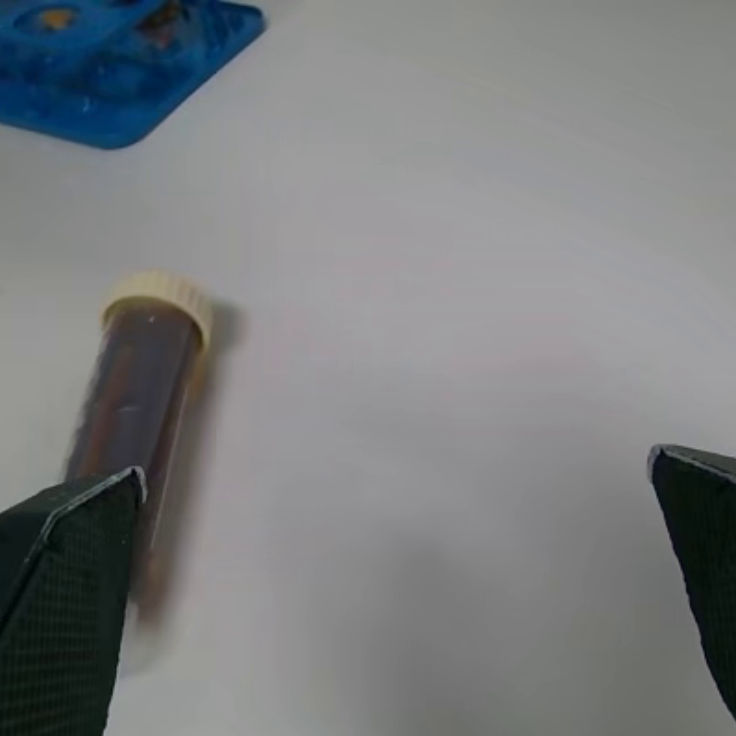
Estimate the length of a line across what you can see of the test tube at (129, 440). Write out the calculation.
True size ≈ 2.5 cm
Edges: (79, 431), (173, 449)
Size in the image = √((173 − 79)² + (449 − 431)²) = 96 px
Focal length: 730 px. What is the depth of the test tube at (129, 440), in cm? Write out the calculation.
Distance = focal length × true size / size in the image = 730 × 2.5 / 96 = 19.0 cm
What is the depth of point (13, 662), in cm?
6.2
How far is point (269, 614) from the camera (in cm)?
18.1
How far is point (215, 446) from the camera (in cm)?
21.6
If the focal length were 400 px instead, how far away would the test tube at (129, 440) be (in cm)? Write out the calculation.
Distance = focal length × true size / size in the image = 400 × 2.5 / 96 = 10.4 cm
